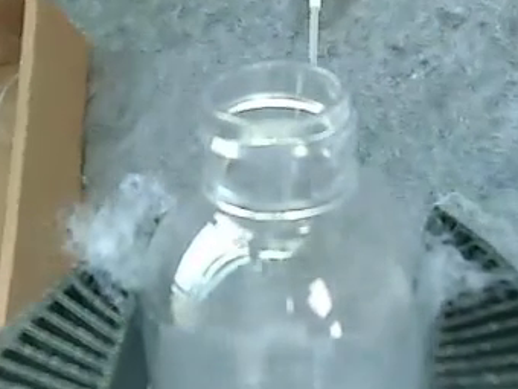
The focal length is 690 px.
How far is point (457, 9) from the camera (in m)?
0.235
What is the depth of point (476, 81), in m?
0.225
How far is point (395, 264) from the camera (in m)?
0.102
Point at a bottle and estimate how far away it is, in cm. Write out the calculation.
Position in the image: (282, 337)
Endpoints: (159, 279), (410, 279)
Size in the image = 410 - 159 = 251 px
True size: about 3.8 cm
Depth = focal length * true size / size in the image = 690 * 3.8 / 251 = 10.4 cm
